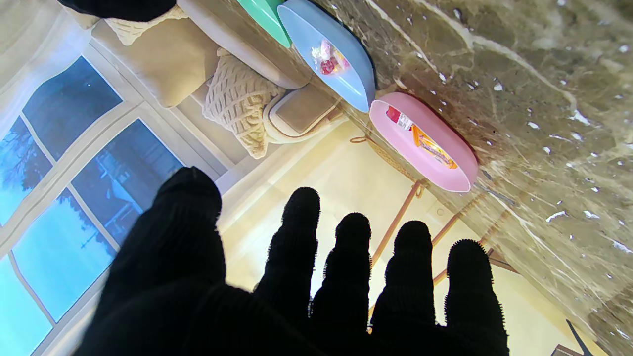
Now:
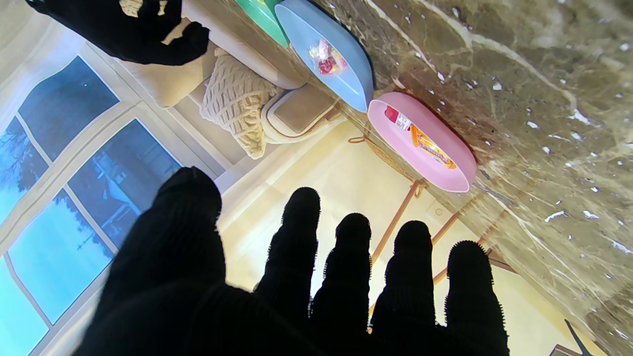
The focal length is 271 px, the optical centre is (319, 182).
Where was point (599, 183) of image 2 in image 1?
[599, 183]
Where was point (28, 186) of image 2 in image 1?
[32, 185]
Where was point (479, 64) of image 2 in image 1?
[480, 65]
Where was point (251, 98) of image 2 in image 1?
[253, 98]
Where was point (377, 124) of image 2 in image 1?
[379, 124]
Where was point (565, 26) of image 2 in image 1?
[565, 28]
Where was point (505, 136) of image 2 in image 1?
[506, 136]
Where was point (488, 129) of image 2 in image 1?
[489, 129]
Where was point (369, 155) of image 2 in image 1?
[371, 155]
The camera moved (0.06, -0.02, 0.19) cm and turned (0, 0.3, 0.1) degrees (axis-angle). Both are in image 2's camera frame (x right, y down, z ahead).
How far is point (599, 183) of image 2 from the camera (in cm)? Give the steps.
Same point in image 1: (599, 183)
Lens distortion: small
Without the rotation = (599, 183) rotated by (0, -0.3, -0.1) degrees = (596, 183)
Disparity in x = 596 − 599 = -3 px, too small to triangulate
Estimated depth ≈ 15.0 cm
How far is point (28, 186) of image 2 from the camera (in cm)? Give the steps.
Same point in image 1: (32, 185)
Lens distortion: too large to triangulate
Estimated depth ≈ 57.6 cm
